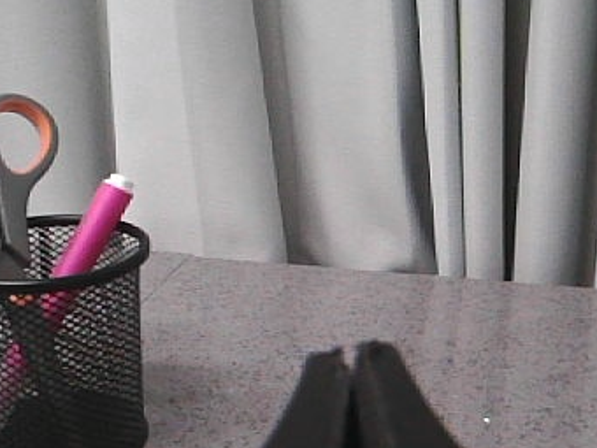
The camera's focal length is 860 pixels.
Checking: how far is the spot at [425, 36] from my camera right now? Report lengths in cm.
approx. 59.6 centimeters
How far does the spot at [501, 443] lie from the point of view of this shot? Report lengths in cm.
approx. 41.2 centimeters
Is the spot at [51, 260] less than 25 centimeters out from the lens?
no
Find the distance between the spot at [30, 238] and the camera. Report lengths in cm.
approx. 43.2 centimeters
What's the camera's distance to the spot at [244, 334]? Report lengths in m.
approx. 0.533 meters
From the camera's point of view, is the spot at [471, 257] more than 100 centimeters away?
no
